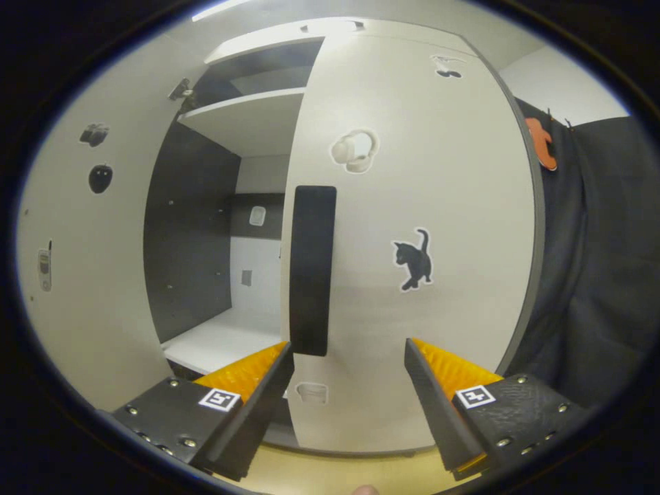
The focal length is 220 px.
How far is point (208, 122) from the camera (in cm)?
25.5
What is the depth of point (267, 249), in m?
0.494
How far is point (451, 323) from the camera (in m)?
0.182
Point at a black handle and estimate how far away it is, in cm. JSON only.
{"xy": [314, 196], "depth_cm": 14.2}
